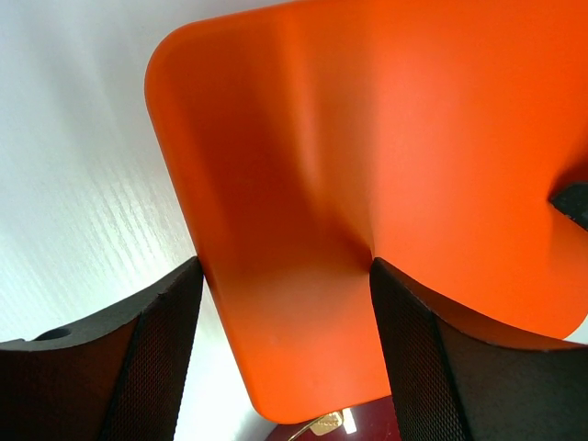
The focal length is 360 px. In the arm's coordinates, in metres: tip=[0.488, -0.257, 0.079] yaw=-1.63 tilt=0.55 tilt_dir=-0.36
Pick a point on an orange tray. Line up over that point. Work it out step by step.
Orange tray: at (340, 133)
Going straight down, the gripper lands at: (286, 266)
Gap right in the picture ≈ 0.018 m
Gap up in the picture ≈ 0.054 m
Picture right, in the arm's axes = (cos(yaw), sin(yaw)) = (cos(-1.63), sin(-1.63)) = (-0.059, -0.998)
Picture up, in the arm's axes = (-sin(yaw), cos(yaw)) = (0.998, -0.059)
Move = gap right * picture right + gap up * picture up = 0.018 * (-0.059, -0.998) + 0.054 * (0.998, -0.059) = (0.053, -0.021) m
New position = tip + move = (0.488, -0.257) + (0.053, -0.021) = (0.541, -0.278) m
Length of the move = sqrt(0.053^2 + (-0.021)^2) = 0.057 m
Already lined up (within 0.02 m)? 0.057 >= 0.02, so no
